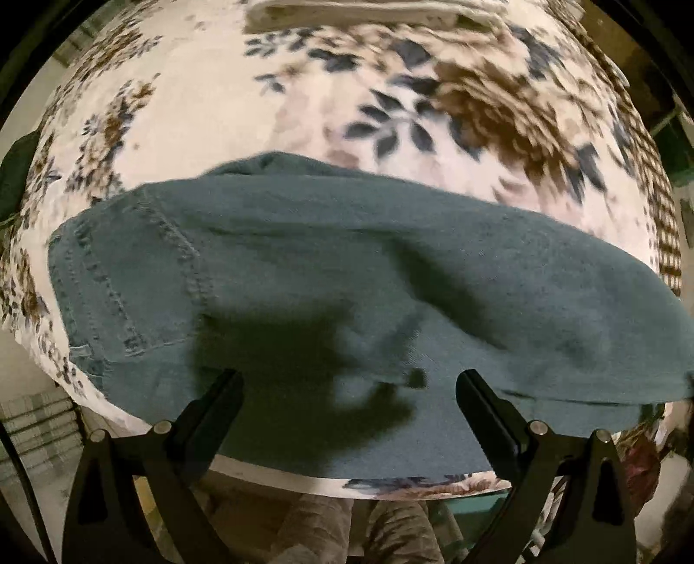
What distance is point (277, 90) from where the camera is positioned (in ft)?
0.632

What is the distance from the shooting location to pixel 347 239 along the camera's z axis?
154mm

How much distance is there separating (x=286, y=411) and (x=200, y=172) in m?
0.213

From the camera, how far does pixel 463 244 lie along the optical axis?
0.141 meters

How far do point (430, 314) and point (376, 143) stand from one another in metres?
0.137

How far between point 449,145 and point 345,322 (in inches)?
6.47

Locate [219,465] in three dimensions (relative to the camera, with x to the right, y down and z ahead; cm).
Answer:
(-11.5, 15.5, 18.0)

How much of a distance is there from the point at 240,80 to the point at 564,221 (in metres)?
0.350

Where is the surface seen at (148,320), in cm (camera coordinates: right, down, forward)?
(-14.9, 2.1, 15.7)

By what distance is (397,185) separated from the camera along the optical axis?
0.145 m

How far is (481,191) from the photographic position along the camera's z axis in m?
0.180

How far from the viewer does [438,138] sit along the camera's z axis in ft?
0.599

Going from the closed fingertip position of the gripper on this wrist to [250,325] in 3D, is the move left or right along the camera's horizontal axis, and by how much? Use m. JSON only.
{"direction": "left", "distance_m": 0.060}

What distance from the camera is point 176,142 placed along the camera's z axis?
0.199 m

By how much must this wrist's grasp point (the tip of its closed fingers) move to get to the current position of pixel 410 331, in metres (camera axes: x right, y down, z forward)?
(0.038, -0.012, 0.022)

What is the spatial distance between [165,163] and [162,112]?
91 millimetres

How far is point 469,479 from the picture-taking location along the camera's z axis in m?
0.166

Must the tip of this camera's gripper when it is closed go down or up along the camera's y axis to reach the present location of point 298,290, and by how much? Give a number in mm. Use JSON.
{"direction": "up", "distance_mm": 36}

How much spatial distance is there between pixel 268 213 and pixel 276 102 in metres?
0.136

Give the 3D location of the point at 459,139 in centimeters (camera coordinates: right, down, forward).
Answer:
(9.3, -12.9, 18.2)

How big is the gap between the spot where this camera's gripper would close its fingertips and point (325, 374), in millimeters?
32

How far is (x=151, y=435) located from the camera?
5.4 centimetres
